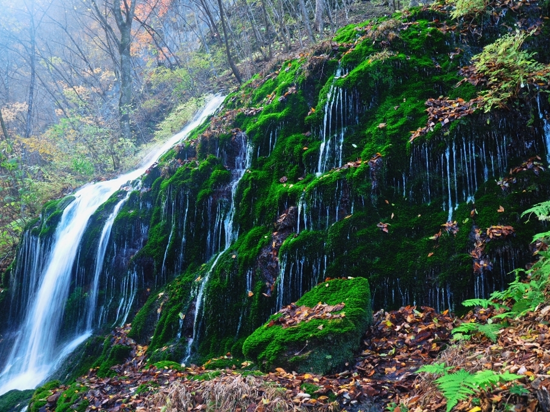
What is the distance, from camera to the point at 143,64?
30.8 m

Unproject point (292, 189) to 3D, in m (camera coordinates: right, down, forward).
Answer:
(0.35, -0.33, 7.87)

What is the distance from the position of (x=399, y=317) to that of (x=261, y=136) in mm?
5458

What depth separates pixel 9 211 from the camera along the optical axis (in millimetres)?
14747

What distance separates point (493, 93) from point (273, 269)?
4.88 metres

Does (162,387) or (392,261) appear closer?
(162,387)

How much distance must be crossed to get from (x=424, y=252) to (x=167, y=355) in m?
4.90

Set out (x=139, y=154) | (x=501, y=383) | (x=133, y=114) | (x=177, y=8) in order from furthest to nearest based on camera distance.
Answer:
(x=177, y=8) → (x=133, y=114) → (x=139, y=154) → (x=501, y=383)

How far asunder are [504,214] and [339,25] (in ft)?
41.9

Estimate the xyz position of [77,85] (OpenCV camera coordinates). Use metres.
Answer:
(-14.40, -8.78, 29.22)

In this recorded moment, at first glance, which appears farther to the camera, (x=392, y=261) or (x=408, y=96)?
(x=408, y=96)

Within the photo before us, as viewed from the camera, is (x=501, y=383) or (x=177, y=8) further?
(x=177, y=8)

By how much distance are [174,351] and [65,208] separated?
7.40 m

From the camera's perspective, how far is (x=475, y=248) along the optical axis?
5.78 meters

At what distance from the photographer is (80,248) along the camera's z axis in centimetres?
1082

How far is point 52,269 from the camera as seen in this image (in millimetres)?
11142

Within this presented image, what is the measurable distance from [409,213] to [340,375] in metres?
3.00

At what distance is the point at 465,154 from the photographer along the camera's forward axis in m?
6.46

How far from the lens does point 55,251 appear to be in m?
11.4

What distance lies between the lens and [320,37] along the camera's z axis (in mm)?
13414

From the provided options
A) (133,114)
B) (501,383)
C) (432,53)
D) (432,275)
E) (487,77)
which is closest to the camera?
(501,383)

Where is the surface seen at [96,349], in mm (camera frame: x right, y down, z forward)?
(-3860, 3122, 8675)

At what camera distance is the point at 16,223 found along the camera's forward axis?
1431 cm
